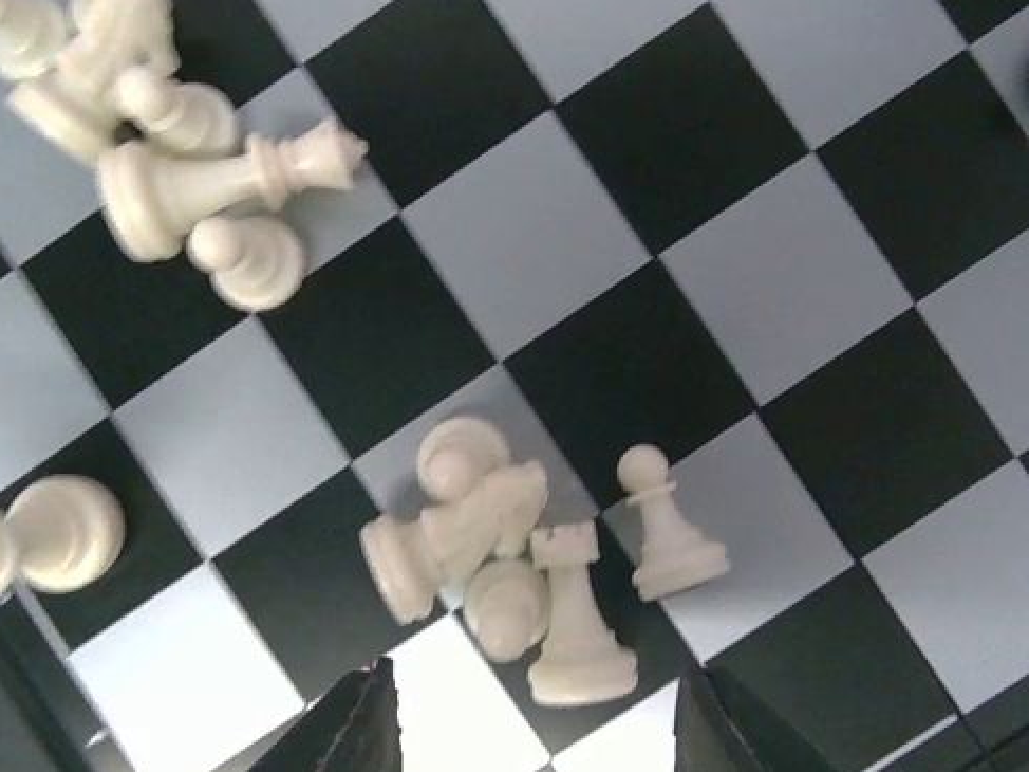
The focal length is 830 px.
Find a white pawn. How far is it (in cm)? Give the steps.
Position in the image: (679, 559)
Endpoints: (637, 447), (687, 587)
Apparent size = sqrt((687 - 637)^2 + (587 - 447)^2) = 149 px
True size: about 2.4 cm
Depth = focal length * true size / apparent size = 830 * 2.4 / 149 = 13.4 cm
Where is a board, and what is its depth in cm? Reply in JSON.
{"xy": [721, 191], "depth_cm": 14.1}
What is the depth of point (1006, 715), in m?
0.141
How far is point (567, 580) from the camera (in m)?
0.135
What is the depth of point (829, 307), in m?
0.141
